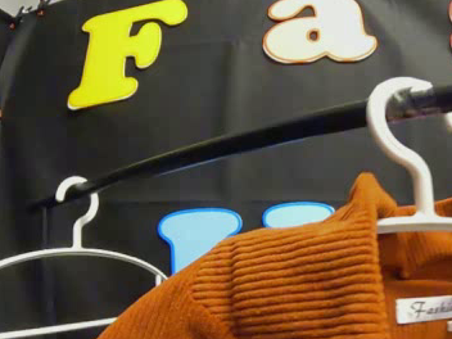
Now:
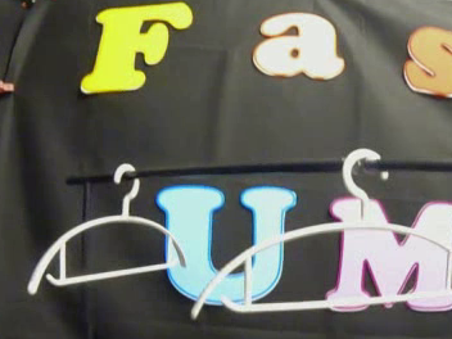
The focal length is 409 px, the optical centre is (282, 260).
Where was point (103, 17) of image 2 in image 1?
[90, 25]
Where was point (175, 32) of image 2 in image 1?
[168, 29]
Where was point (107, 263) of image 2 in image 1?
[106, 309]
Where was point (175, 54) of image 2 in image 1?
[170, 53]
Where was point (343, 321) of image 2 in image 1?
out of view
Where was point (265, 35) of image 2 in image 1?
[274, 19]
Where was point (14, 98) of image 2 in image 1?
[2, 124]
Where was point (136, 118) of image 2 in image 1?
[131, 131]
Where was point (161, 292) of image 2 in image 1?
out of view
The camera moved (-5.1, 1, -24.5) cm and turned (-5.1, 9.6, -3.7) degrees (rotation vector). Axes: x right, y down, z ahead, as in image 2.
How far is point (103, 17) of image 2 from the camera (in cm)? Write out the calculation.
In image 1: (90, 25)
Lens distortion: too large to triangulate
Depth by eye ≈ 90.1 cm
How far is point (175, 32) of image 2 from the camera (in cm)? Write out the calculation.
In image 1: (168, 29)
Lens distortion: too large to triangulate
Depth by eye ≈ 92.7 cm
